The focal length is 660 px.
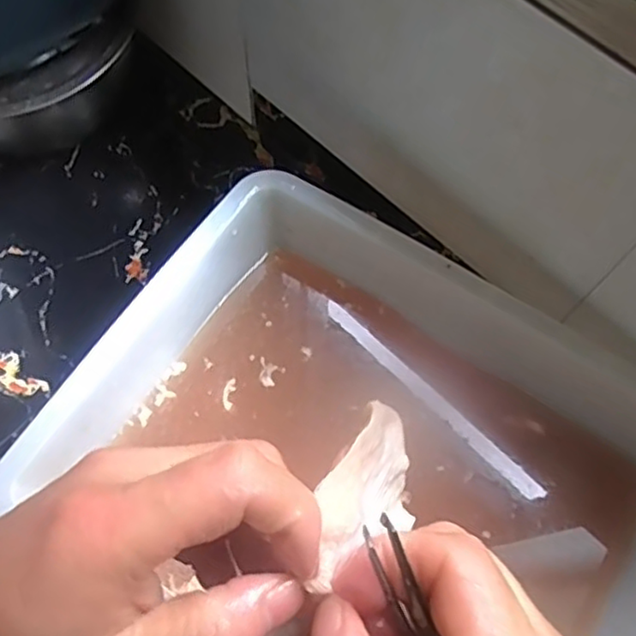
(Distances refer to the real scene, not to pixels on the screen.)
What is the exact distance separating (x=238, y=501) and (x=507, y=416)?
1.572 ft

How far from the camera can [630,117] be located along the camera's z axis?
392mm

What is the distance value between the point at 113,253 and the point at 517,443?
1.482ft

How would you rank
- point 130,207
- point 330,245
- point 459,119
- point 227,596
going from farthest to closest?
point 130,207
point 330,245
point 459,119
point 227,596

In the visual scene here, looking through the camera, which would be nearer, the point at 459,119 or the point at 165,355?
the point at 459,119

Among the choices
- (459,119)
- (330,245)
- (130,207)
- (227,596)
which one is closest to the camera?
(227,596)

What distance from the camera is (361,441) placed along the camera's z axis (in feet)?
0.693

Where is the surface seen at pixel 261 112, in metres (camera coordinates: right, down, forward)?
(-0.063, -0.227, 0.727)

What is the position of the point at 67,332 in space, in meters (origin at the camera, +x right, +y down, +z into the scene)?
(-0.257, 0.015, 0.675)

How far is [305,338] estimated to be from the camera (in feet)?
2.055

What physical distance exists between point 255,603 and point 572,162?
1.236 feet

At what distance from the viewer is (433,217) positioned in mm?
622

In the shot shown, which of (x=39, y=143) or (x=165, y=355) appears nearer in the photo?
(x=165, y=355)

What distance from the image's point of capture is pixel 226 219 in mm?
571

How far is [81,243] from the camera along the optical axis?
703mm

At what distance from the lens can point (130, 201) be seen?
72.1cm

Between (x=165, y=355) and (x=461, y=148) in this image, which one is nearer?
(x=461, y=148)

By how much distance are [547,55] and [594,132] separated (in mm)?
58

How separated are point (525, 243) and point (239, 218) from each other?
0.245m

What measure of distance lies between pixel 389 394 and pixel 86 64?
415mm

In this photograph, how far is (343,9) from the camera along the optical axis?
0.525 meters

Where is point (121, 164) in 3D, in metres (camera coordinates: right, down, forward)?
(-0.218, -0.170, 0.729)

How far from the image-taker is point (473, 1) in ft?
1.375
